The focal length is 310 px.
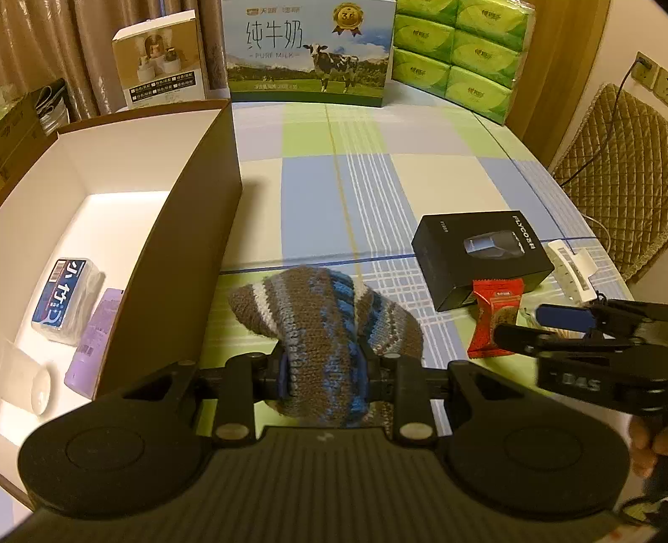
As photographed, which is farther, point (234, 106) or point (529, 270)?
point (234, 106)

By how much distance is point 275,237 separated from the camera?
0.307 meters

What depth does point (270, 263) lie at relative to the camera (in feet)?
0.948

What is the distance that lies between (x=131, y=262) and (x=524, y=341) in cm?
35.2

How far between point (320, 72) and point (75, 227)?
0.433 meters

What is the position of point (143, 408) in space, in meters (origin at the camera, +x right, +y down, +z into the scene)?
(-0.047, 0.034, 0.062)

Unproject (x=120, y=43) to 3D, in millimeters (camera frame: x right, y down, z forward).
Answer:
(-301, -323, 275)

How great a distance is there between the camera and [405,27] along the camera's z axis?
468 mm

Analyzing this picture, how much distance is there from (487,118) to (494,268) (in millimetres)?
430

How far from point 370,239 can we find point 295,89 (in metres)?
0.328

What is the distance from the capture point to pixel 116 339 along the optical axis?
4.44 inches

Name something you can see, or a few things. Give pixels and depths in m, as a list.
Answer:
- open box [195,199]: 0.202 m
- milk carton [309,49]: 0.405 m
- blue pack [67,294]: 0.210 m
- purple bottle [96,334]: 0.204 m

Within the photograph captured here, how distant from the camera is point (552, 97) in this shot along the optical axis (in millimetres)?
630

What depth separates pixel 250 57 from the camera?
0.411 meters

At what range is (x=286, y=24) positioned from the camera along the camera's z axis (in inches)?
14.43

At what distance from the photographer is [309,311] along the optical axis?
130 mm

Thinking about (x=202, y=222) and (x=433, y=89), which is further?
(x=433, y=89)

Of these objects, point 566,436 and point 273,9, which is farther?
point 273,9
